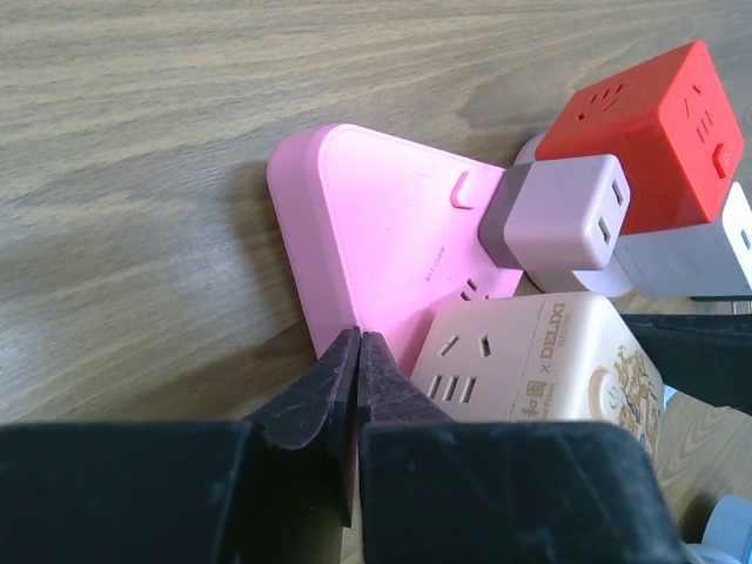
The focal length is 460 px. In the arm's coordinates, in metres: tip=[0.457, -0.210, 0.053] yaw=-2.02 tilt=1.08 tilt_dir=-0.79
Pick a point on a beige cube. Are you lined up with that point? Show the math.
Beige cube: at (517, 366)
Where the gripper would land if it went straight down: (309, 337)
Gap right in the picture: about 0.021 m
Gap up in the picture: about -0.007 m
Picture right, in the arm's axes = (cos(yaw), sin(yaw)) = (cos(-2.02), sin(-2.02)) = (-0.434, -0.901)
Picture up, in the arm's axes = (-sin(yaw), cos(yaw)) = (0.901, -0.434)
Move = gap right * picture right + gap up * picture up = 0.021 * (-0.434, -0.901) + (-0.007) * (0.901, -0.434) = (-0.015, -0.016) m
Target = tip + move = (0.457, -0.210) + (-0.015, -0.016) = (0.442, -0.226) m
Length of the move = sqrt((-0.015)^2 + (-0.016)^2) = 0.022 m
Lined up (within 0.02 m)? 0.022 >= 0.02, so no
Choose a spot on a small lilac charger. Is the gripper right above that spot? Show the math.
Small lilac charger: at (552, 225)
Where the gripper would land if it went straight down: (309, 337)
Gap right in the picture: about 0.061 m
Gap up in the picture: about 0.039 m
Picture right, in the arm's axes = (cos(yaw), sin(yaw)) = (cos(-2.02), sin(-2.02)) = (-0.434, -0.901)
Picture up, in the arm's axes = (-sin(yaw), cos(yaw)) = (0.901, -0.434)
Move = gap right * picture right + gap up * picture up = 0.061 * (-0.434, -0.901) + 0.039 * (0.901, -0.434) = (0.009, -0.072) m
Target = tip + move = (0.457, -0.210) + (0.009, -0.072) = (0.466, -0.282) m
Length of the move = sqrt(0.009^2 + (-0.072)^2) = 0.073 m
Lined up (within 0.02 m)? 0.073 >= 0.02, so no
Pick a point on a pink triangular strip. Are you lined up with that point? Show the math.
Pink triangular strip: at (376, 225)
Where the gripper would land if it went straight down: (309, 337)
Gap right in the picture: about 0.003 m
Gap up in the picture: about 0.037 m
Picture right, in the arm's axes = (cos(yaw), sin(yaw)) = (cos(-2.02), sin(-2.02)) = (-0.434, -0.901)
Picture up, in the arm's axes = (-sin(yaw), cos(yaw)) = (0.901, -0.434)
Move = gap right * picture right + gap up * picture up = 0.003 * (-0.434, -0.901) + 0.037 * (0.901, -0.434) = (0.032, -0.019) m
Target = tip + move = (0.457, -0.210) + (0.032, -0.019) = (0.489, -0.229) m
Length of the move = sqrt(0.032^2 + (-0.019)^2) = 0.037 m
Lined up (within 0.02 m)? 0.037 >= 0.02, so no
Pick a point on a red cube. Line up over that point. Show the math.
Red cube: at (640, 131)
Where the gripper would land if it went straight down: (309, 337)
Gap right in the picture: about 0.102 m
Gap up in the picture: about 0.079 m
Picture right, in the arm's axes = (cos(yaw), sin(yaw)) = (cos(-2.02), sin(-2.02)) = (-0.434, -0.901)
Picture up, in the arm's axes = (-sin(yaw), cos(yaw)) = (0.901, -0.434)
Move = gap right * picture right + gap up * picture up = 0.102 * (-0.434, -0.901) + 0.079 * (0.901, -0.434) = (0.027, -0.126) m
Target = tip + move = (0.457, -0.210) + (0.027, -0.126) = (0.484, -0.336) m
Length of the move = sqrt(0.027^2 + (-0.126)^2) = 0.129 m
Lined up to begin with (within 0.02 m)? 0.129 >= 0.02, so no
